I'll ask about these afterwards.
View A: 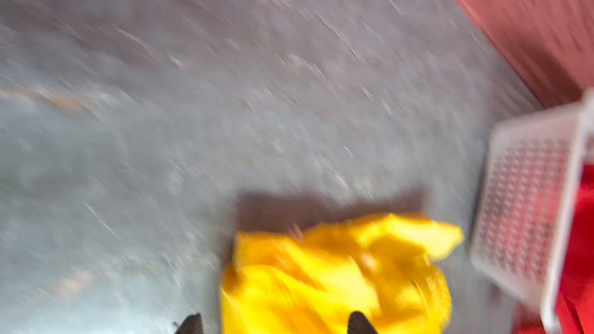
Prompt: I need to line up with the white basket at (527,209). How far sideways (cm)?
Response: 31.3 to the right

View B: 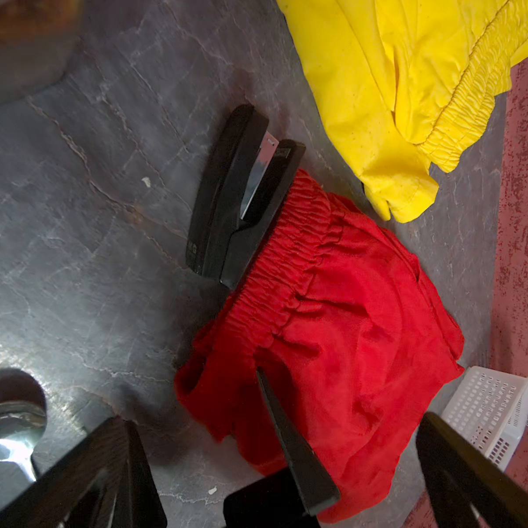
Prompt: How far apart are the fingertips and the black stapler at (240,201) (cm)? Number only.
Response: 12.2

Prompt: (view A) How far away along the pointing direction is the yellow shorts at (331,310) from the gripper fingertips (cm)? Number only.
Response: 8.8

